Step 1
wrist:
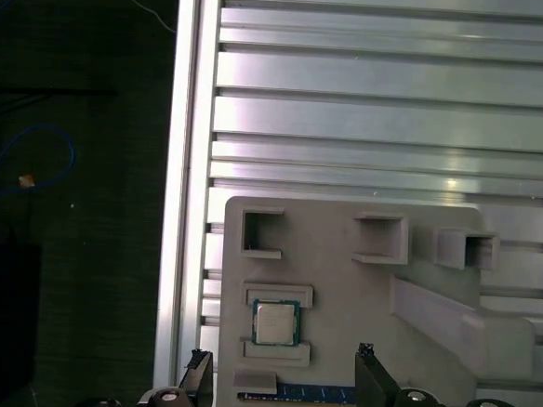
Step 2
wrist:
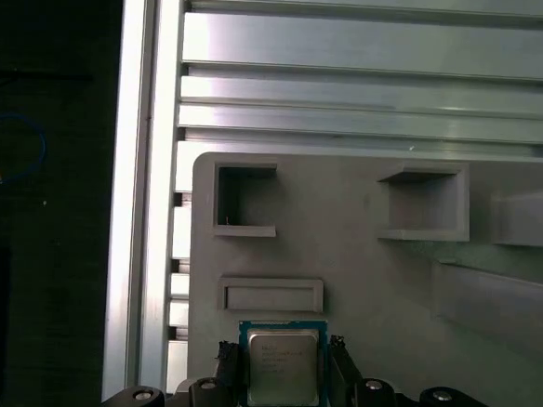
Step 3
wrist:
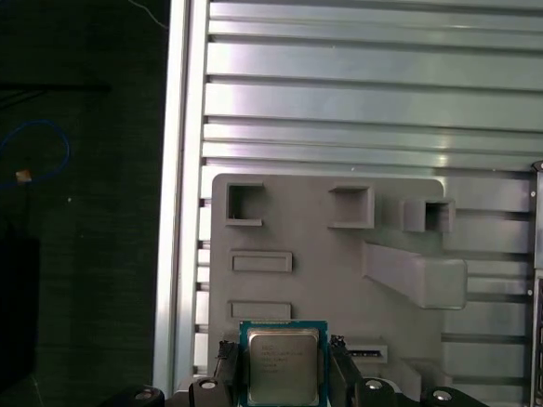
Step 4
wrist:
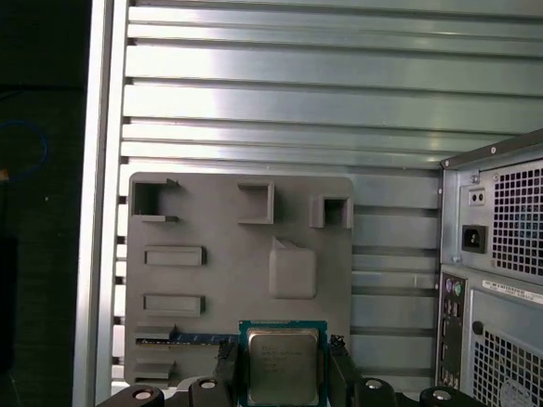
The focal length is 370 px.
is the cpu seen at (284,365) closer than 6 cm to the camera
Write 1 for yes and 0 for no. 0
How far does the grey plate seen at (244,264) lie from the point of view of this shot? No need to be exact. Approximately 35 cm.
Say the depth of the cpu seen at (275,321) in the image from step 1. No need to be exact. Approximately 29 cm.
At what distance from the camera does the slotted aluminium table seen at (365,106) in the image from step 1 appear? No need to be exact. Approximately 33 cm.
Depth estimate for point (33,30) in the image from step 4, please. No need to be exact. Approximately 122 cm.
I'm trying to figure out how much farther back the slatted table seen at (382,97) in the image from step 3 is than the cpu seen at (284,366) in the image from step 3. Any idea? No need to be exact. Approximately 22 cm.
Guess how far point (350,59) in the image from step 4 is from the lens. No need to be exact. Approximately 37 cm.
